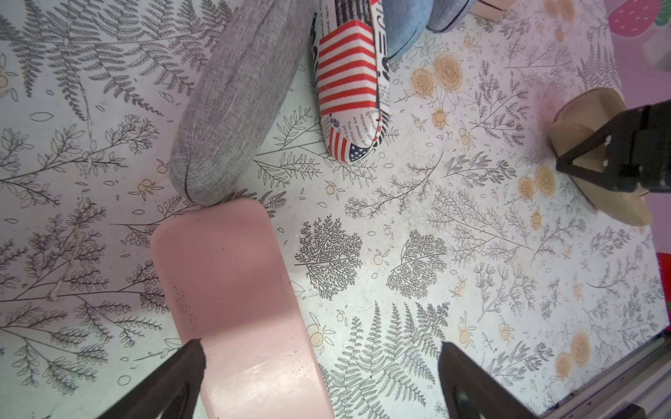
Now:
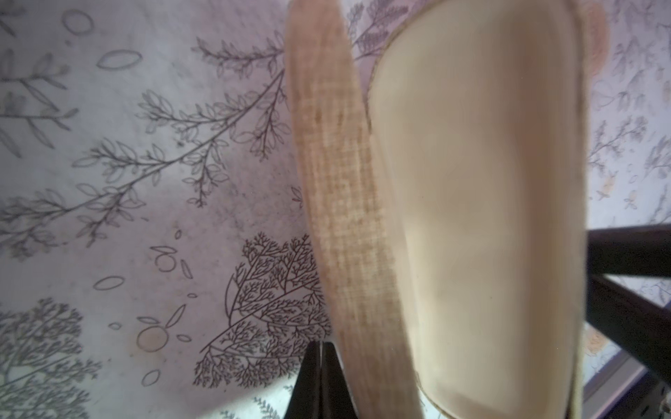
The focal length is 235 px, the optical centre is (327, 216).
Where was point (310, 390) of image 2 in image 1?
on the gripper
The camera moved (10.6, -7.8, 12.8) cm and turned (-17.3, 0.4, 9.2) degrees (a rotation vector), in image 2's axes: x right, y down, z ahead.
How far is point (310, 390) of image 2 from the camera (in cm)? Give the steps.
Same point in image 1: it moves with the camera, so can't triangulate
Depth by eye ≈ 6.8 cm
